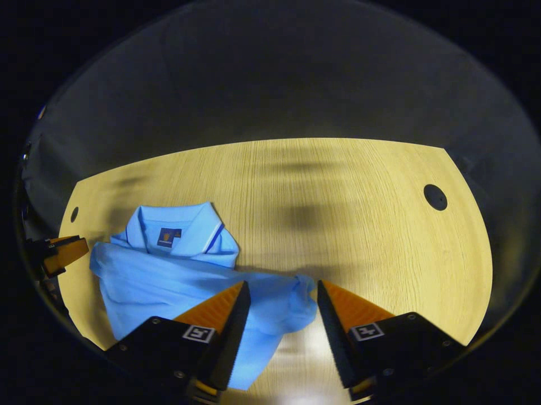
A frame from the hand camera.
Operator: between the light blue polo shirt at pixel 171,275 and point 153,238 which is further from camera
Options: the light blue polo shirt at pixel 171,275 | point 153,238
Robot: point 153,238
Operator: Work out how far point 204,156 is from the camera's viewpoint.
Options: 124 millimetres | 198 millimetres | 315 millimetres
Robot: 315 millimetres
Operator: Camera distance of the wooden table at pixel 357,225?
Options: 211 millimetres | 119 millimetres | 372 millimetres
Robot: 211 millimetres
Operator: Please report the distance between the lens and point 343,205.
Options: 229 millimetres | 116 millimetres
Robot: 229 millimetres
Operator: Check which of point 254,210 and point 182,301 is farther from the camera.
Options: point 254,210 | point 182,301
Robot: point 254,210
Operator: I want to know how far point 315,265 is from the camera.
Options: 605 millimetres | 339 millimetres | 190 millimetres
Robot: 190 millimetres
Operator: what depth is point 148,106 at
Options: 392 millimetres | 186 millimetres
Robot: 186 millimetres
